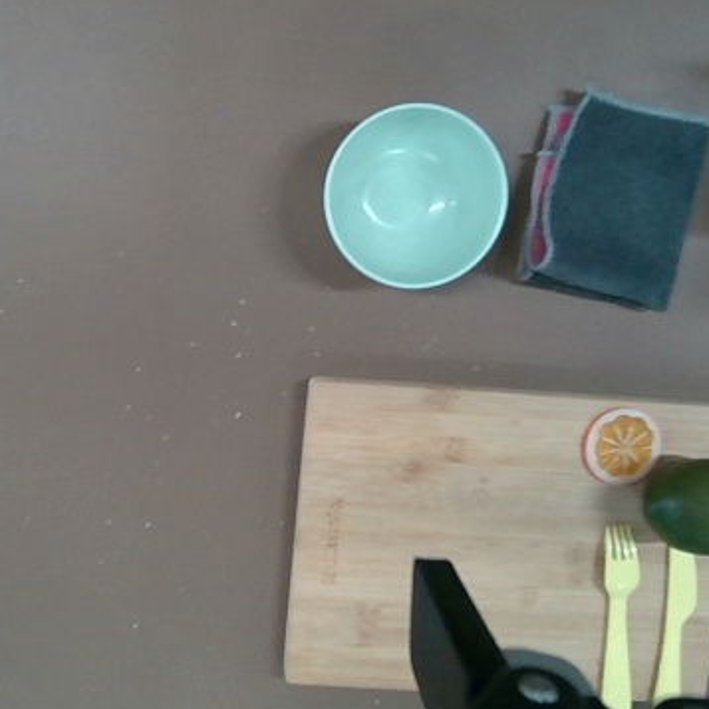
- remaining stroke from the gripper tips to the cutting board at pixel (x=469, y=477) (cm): 38.6
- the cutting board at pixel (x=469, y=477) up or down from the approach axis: down
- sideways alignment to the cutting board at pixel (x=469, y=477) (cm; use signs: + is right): 18.1
